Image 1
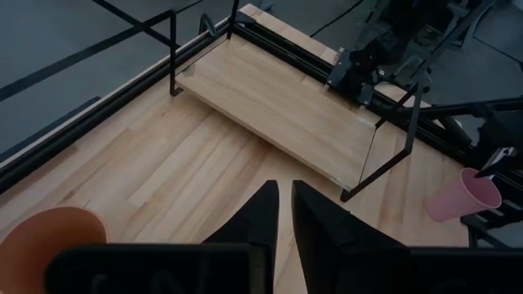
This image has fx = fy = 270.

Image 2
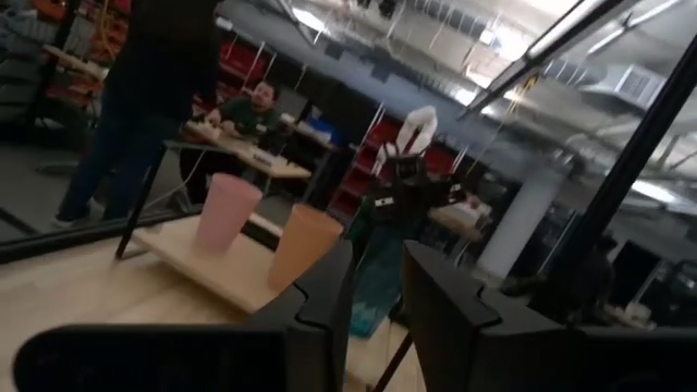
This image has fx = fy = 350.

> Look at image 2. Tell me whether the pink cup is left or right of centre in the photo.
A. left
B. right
A.
